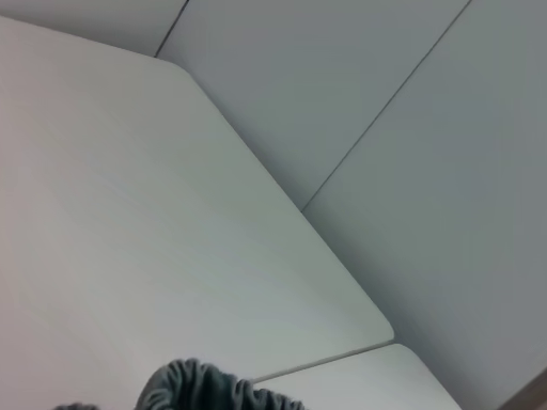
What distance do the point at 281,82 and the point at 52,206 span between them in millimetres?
453

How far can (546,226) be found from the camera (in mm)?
768

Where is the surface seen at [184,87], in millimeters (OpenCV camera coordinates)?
(-141, -186, 1035)

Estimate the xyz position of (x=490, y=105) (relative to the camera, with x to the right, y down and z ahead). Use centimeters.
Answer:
(26.4, -12.2, 79.8)

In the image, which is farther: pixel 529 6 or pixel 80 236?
pixel 529 6

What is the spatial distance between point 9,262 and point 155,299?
13.4cm

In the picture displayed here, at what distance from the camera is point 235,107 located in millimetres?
1035

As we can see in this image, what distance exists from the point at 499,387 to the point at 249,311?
1.152 ft

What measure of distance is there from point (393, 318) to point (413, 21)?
395 mm

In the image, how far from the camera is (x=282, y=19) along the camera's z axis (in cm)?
96.6

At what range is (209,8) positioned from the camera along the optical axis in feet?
3.415

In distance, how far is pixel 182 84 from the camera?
3.412 feet

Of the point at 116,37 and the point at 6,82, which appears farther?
the point at 116,37

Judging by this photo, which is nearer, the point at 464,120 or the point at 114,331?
the point at 114,331

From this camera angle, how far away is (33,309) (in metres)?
0.520

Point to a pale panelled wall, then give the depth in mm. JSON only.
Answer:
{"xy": [427, 123], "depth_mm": 846}

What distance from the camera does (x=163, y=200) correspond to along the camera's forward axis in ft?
2.465

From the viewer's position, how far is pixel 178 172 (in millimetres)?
821
